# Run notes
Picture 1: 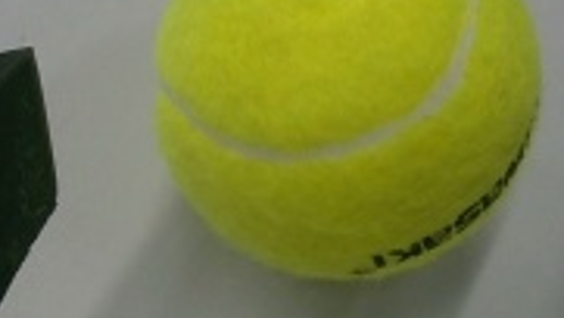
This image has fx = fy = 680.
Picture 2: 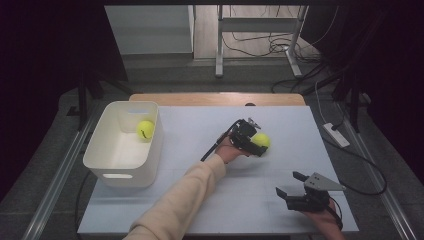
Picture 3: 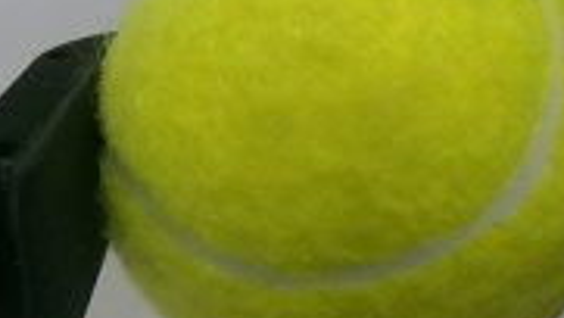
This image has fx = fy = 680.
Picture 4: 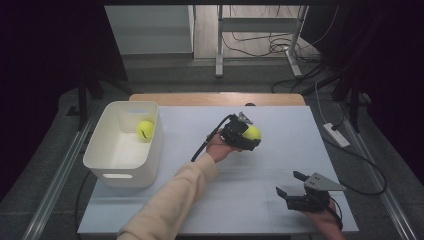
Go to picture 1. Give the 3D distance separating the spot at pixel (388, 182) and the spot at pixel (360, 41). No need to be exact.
2 centimetres
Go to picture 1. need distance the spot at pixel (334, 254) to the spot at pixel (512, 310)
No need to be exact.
6 centimetres
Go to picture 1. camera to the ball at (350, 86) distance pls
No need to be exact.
9 centimetres
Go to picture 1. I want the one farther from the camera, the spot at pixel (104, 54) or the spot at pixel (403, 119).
The spot at pixel (104, 54)
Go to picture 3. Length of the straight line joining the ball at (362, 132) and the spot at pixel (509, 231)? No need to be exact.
2 centimetres
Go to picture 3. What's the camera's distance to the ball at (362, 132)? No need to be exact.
7 centimetres
